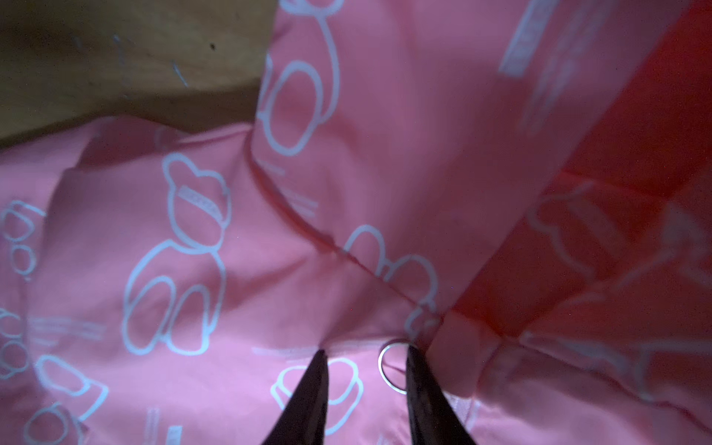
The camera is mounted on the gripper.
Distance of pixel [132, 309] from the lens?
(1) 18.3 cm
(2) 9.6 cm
2
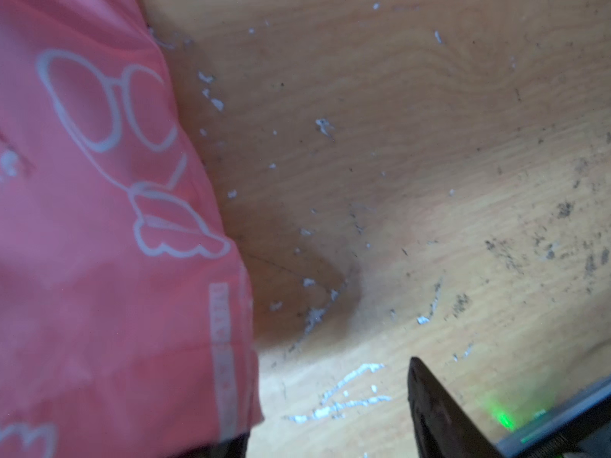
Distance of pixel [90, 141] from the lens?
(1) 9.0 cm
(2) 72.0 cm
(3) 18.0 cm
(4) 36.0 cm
1
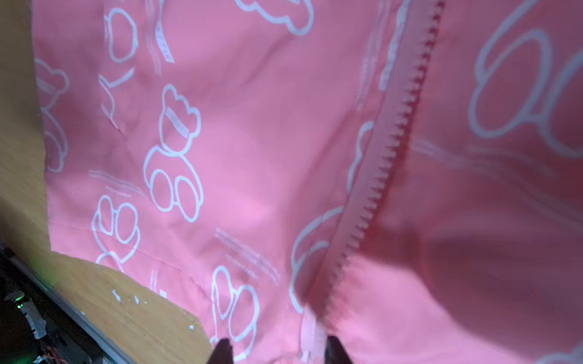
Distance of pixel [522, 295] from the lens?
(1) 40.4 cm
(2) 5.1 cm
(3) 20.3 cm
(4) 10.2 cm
4
